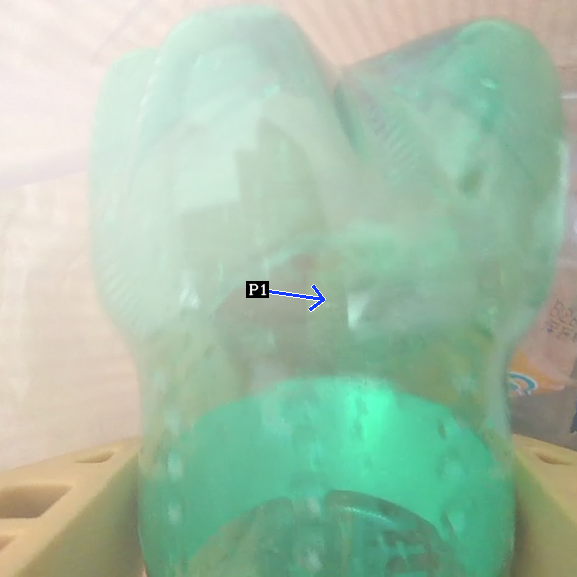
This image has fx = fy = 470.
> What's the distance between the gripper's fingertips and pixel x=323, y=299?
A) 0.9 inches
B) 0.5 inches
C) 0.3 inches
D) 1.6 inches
D
